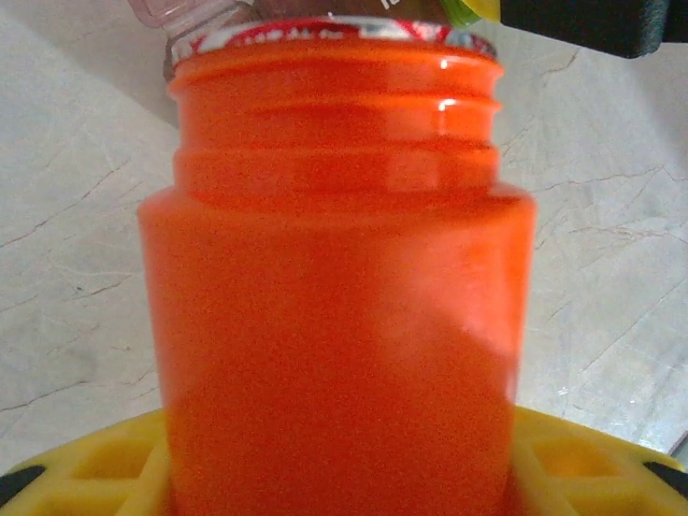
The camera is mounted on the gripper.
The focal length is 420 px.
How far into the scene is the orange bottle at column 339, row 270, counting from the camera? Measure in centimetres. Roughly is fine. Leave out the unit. 5
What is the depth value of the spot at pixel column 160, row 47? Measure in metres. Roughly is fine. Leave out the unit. 0.12
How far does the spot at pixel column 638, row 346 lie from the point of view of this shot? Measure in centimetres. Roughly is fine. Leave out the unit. 23
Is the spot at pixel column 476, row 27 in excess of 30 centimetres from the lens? no
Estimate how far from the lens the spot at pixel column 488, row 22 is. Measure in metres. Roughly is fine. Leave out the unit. 0.17
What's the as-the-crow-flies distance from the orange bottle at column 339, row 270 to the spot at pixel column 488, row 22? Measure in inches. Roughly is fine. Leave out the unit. 7
